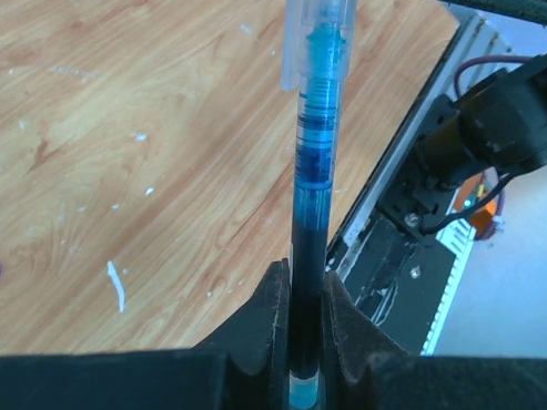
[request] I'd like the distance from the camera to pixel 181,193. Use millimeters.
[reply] 330 millimeters
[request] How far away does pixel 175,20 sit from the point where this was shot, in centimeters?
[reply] 38.3 centimeters
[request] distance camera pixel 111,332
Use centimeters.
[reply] 27.8 centimeters
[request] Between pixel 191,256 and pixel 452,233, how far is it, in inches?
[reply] 10.8 inches
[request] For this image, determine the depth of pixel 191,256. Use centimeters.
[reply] 31.7 centimeters
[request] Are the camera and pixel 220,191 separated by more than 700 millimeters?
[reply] No
